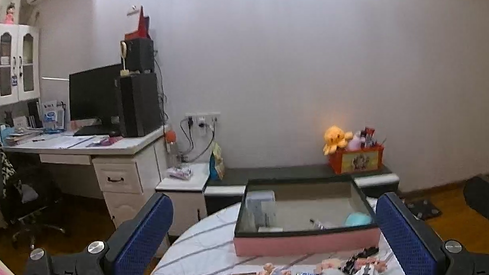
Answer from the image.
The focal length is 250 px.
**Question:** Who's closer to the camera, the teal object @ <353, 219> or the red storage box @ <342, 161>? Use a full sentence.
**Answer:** Checking the teal object @ <353, 219> against the red storage box @ <342, 161>, the one with less depth is the teal object.

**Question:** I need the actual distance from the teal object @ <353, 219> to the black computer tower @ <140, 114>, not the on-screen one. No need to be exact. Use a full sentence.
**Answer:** The distance of the teal object @ <353, 219> from the black computer tower @ <140, 114> is about 124 cm.

